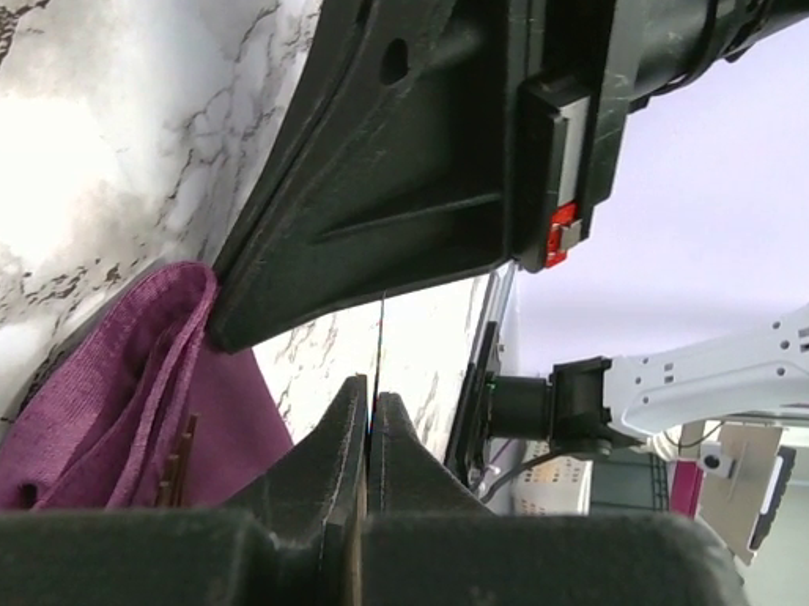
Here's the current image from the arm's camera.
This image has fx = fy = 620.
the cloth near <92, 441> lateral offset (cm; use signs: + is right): -5.8
